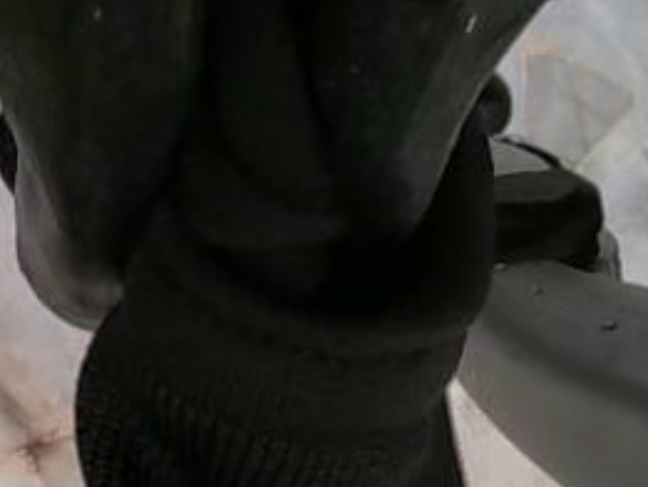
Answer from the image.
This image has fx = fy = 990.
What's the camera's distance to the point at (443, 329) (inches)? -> 3.0 in
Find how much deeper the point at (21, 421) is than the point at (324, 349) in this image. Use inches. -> 31.6 in
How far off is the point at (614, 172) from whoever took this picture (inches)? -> 34.3 in
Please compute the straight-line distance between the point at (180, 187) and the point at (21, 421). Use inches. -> 34.0 in
